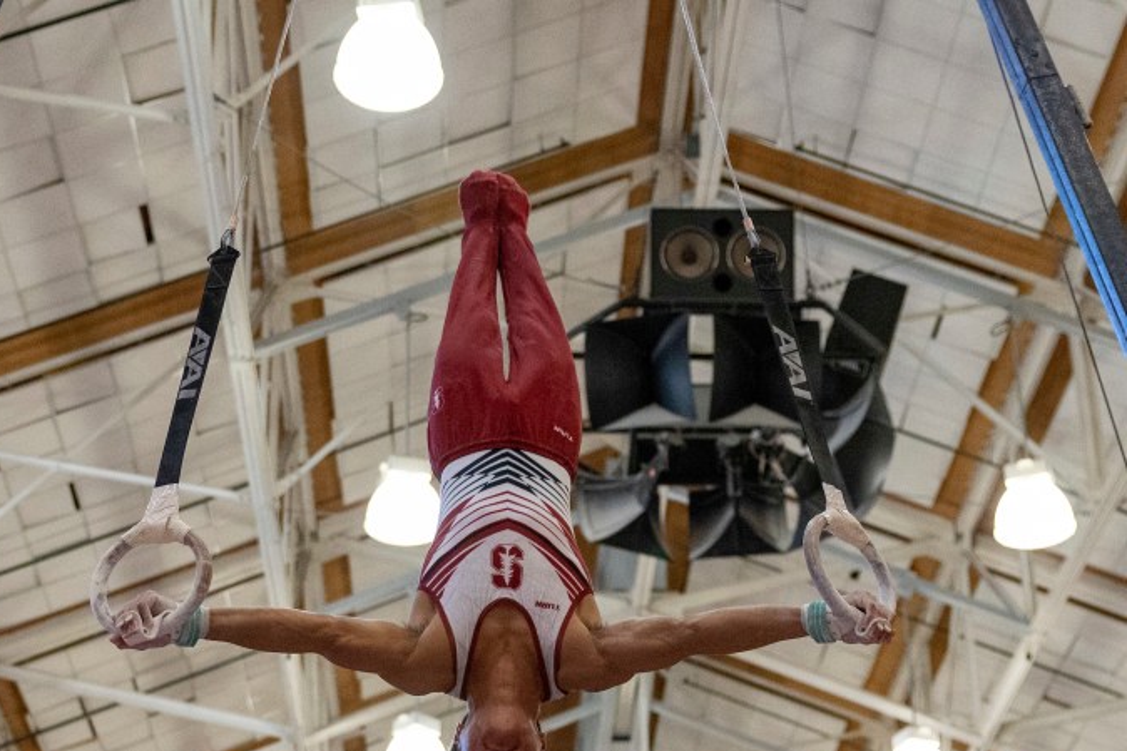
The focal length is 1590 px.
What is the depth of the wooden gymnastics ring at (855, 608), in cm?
343.4
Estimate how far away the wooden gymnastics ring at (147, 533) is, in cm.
341.4
